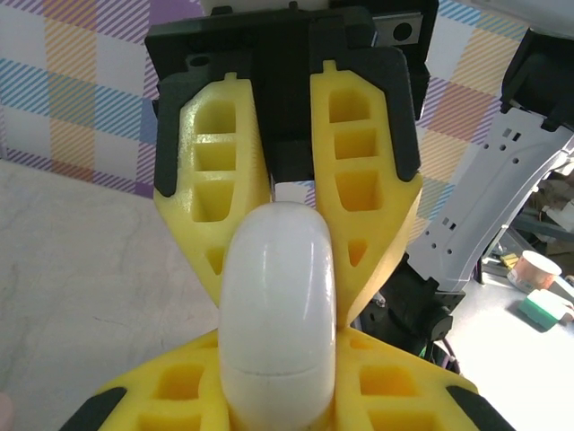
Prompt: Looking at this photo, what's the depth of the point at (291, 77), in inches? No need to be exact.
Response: About 5 inches

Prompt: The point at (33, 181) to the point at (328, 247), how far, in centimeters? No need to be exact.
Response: About 70 centimeters

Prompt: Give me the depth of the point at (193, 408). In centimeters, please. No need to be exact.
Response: About 6 centimeters

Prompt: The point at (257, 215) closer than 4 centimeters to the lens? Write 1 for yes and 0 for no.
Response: 0

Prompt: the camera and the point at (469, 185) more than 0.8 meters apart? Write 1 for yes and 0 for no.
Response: 0

